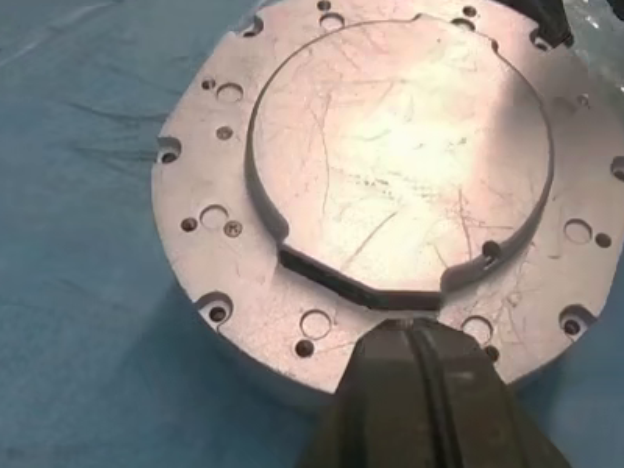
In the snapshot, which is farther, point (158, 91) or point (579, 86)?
point (158, 91)

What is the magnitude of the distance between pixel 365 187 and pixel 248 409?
0.170 ft

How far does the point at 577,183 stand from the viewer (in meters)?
0.124

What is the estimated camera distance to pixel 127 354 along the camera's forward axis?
0.445 ft

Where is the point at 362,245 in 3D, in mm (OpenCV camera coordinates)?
(9, 2, 111)

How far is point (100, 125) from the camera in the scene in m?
0.201

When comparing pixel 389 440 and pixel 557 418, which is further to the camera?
pixel 557 418

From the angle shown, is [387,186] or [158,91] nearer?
[387,186]

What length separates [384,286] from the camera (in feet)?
0.349

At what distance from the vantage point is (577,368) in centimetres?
13.2

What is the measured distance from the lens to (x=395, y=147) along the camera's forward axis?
0.403 ft

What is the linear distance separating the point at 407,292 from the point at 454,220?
18 mm

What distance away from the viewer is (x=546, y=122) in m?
0.129

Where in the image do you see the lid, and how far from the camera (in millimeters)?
(386, 172), 119 millimeters

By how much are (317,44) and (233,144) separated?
30 millimetres

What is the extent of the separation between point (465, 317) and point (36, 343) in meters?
0.094

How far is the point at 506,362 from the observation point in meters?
0.103

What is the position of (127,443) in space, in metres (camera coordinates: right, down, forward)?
(-0.037, 0.042, 0.120)
